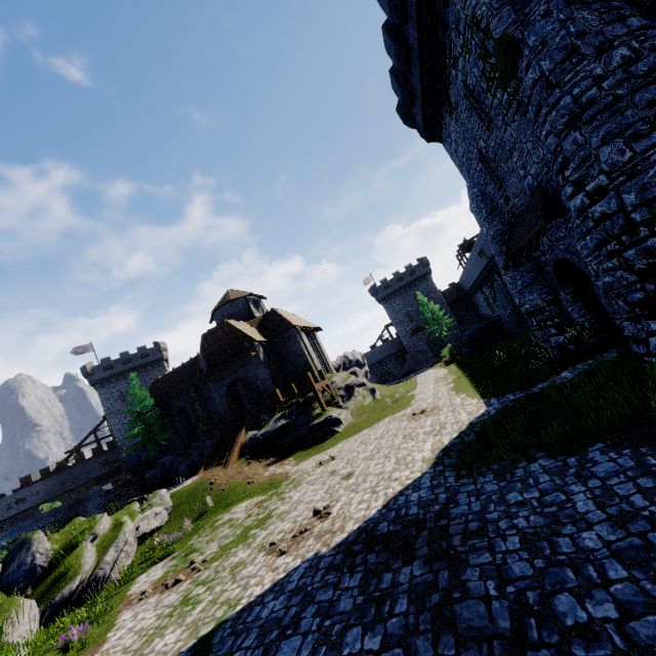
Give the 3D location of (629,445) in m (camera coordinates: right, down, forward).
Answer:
(5.86, 2.28, 6.37)

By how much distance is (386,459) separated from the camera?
11805mm

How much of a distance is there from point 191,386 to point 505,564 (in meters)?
34.1

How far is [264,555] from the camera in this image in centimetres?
876

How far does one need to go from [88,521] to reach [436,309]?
45.9m

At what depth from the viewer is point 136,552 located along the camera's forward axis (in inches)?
635

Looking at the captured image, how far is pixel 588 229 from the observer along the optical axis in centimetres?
887

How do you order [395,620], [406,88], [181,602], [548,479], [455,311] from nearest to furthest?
1. [395,620]
2. [548,479]
3. [181,602]
4. [406,88]
5. [455,311]

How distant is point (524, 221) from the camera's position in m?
12.9

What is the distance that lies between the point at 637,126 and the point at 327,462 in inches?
625

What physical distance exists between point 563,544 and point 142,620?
10034mm

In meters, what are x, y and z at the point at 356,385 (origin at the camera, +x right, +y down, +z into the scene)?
(2.63, 5.40, 30.59)

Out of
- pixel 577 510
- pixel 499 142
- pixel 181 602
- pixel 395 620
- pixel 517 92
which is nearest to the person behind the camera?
pixel 395 620

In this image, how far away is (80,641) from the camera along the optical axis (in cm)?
873

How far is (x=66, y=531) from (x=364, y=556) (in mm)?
18315

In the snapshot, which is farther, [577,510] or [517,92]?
[517,92]

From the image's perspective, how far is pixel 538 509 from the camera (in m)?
5.75

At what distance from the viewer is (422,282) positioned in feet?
194

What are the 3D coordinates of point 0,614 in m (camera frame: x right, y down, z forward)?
(-10.97, 9.59, 10.98)

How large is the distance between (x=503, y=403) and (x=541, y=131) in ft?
29.9

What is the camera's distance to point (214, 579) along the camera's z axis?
28.9 ft

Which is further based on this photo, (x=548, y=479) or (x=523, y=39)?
(x=523, y=39)

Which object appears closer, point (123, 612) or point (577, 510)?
point (577, 510)
